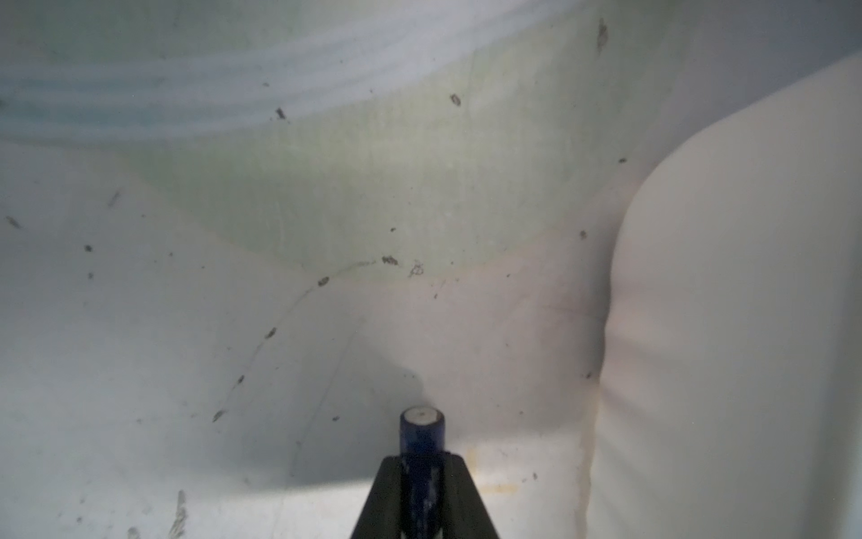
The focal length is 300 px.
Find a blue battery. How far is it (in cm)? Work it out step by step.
Location: (422, 431)
Endpoints: (402, 472), (441, 473)
Size in the image = sqrt((441 - 402)^2 + (473 - 472)^2) = 39 px
Actual size: about 1.1 cm
Depth = focal length * actual size / size in the image = 300 * 1.1 / 39 = 8.5 cm
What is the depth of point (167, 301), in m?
0.089
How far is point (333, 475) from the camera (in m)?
0.100
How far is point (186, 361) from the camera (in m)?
0.092
